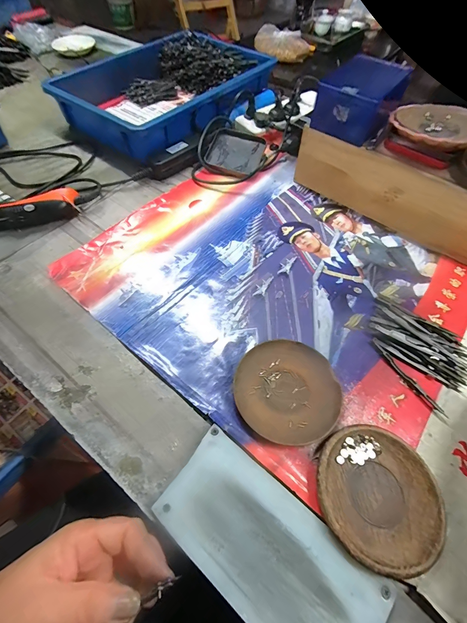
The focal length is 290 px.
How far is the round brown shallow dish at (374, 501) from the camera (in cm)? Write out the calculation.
Opposite edges: (378, 427), (378, 574)
True span ≈ 13.8 cm
Span in pixels = 574 − 427 = 147 px
Depth = focal length × true span / span in pixels = 290 × 13.8 / 147 = 27.2 cm
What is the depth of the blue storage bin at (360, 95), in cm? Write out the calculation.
Opposite edges: (376, 58), (343, 141)
True span ≈ 13.2 cm
Span in pixels = √((376 − 343)² + (141 − 58)²) = 89 px
Depth = focal length × true span / span in pixels = 290 × 13.2 / 89 = 43.0 cm
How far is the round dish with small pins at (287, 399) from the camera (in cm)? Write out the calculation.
Opposite edges: (232, 393), (342, 393)
True span ≈ 12.2 cm
Span in pixels = 342 − 232 = 110 px
Depth = focal length × true span / span in pixels = 290 × 12.2 / 110 = 32.2 cm
